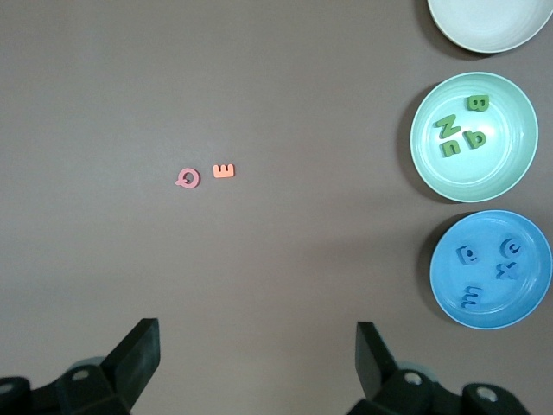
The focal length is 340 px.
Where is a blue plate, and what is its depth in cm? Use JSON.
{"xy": [529, 294], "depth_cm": 55.1}
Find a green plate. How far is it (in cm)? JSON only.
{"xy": [510, 169], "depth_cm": 52.9}
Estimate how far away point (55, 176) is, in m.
0.546
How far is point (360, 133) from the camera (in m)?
0.538
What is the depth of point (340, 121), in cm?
53.6
